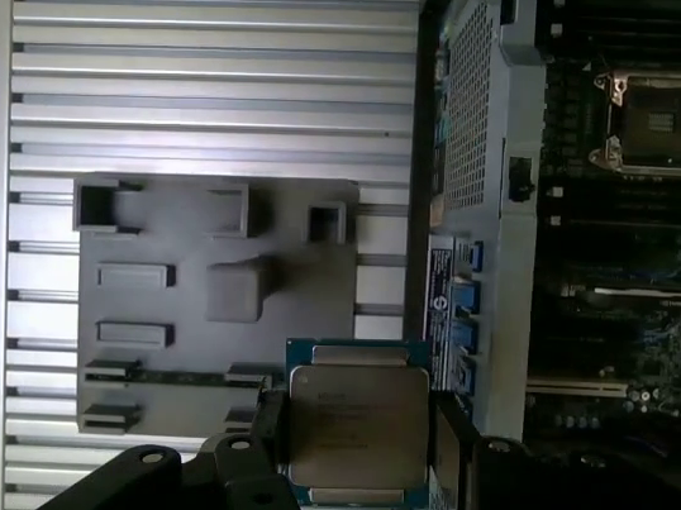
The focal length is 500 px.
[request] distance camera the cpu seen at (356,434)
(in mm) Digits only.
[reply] 155
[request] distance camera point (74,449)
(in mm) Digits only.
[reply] 397
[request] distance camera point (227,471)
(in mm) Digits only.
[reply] 100
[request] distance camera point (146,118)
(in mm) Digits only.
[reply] 389
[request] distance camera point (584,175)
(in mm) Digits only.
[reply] 376
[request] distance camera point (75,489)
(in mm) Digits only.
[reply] 88
